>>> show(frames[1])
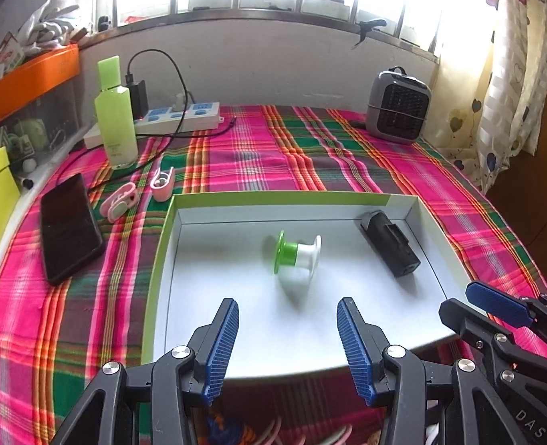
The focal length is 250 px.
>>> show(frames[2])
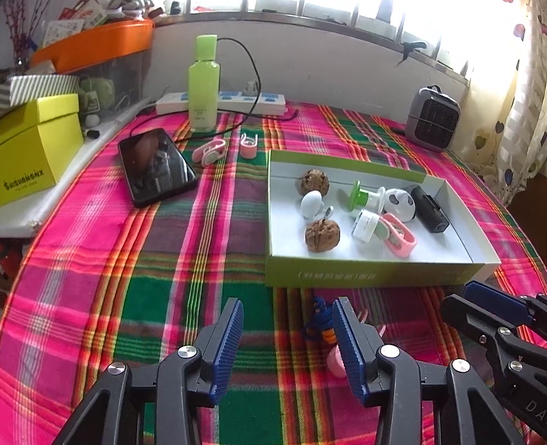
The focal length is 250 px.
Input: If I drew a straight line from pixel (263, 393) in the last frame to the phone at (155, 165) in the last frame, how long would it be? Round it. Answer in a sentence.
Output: My estimate is 10 inches.
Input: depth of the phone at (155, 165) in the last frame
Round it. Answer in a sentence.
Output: The depth is 10 inches.
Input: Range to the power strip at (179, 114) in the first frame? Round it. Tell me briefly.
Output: About 14 inches from the camera.
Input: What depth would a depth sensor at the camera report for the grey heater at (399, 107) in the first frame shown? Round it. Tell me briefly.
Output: Close to 14 inches.
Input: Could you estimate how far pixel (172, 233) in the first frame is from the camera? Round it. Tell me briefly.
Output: About 7 inches.
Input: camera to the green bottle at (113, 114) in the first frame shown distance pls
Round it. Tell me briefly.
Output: Depth: 9 inches.
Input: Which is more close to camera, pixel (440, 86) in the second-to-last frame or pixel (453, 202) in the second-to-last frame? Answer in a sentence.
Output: It's pixel (453, 202) in the second-to-last frame.
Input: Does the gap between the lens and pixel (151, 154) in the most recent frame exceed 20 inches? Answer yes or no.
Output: no
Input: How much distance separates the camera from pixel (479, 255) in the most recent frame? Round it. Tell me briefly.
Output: 8 inches.
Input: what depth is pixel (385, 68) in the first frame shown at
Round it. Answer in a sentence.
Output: It's 20 inches away.
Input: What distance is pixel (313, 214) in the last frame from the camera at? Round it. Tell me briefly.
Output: 9 inches or so.
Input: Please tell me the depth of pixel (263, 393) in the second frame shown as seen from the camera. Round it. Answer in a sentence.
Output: It's about 5 inches away.
